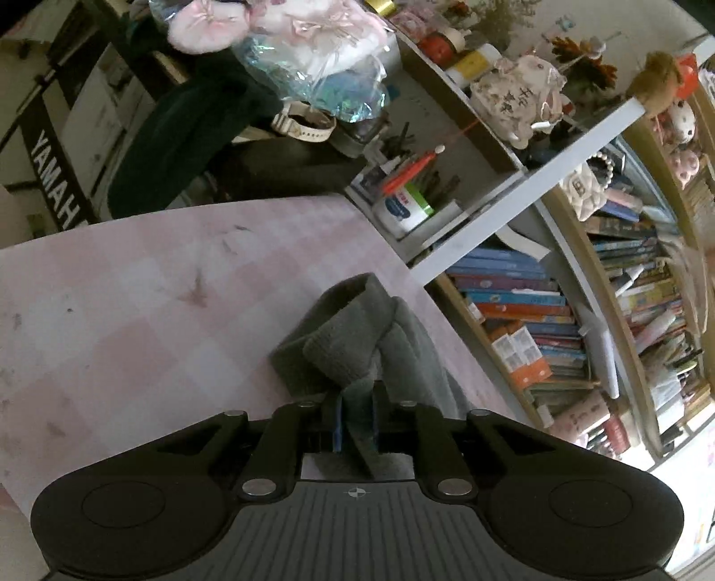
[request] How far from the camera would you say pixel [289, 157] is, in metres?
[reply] That's 0.357m.
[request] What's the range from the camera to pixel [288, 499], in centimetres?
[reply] Roughly 5.5cm from the viewpoint.
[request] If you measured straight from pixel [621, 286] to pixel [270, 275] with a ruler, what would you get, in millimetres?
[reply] Looks like 723mm.
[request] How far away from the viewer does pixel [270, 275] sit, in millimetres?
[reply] Maybe 224mm.
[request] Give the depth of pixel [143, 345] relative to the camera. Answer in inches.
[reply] 4.5in from the camera.
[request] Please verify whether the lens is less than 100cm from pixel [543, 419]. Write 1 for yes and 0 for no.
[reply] 1
